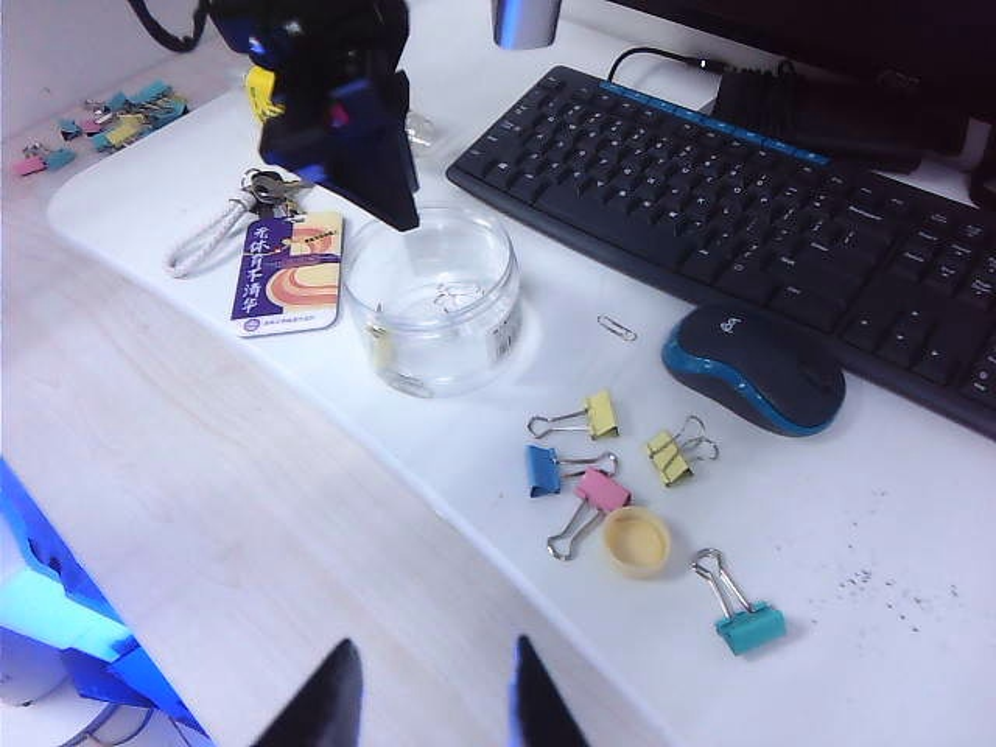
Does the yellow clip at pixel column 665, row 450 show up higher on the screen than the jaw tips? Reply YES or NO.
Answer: YES.
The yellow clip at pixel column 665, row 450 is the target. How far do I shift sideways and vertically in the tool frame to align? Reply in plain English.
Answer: The gripper should go 8.7 cm right and 14.7 cm down.
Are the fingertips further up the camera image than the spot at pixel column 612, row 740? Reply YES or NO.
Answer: YES.
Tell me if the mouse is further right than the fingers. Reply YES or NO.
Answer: YES
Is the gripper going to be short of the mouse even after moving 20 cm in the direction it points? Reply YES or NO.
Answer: YES
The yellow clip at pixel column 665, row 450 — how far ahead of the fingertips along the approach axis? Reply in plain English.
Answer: Estimated 23.4 cm.
